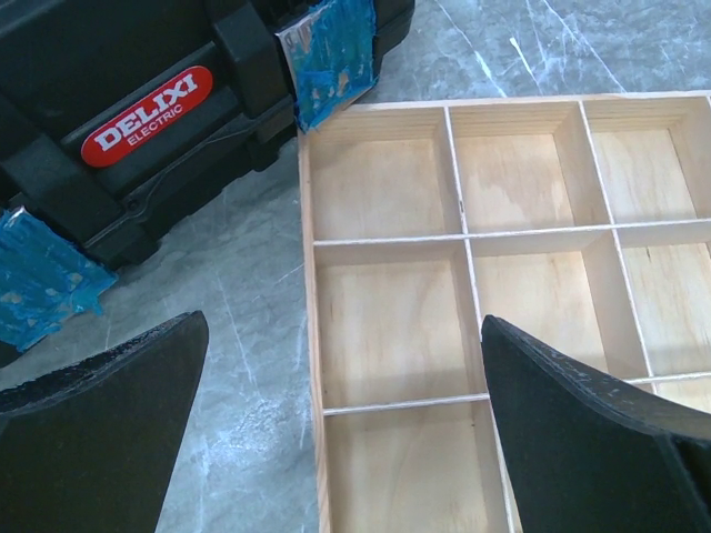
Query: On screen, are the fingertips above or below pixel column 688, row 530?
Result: Above.
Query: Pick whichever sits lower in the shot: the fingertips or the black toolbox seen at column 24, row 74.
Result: The fingertips.
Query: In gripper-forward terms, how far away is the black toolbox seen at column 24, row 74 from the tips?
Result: 10 centimetres.
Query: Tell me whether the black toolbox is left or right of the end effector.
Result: Left.
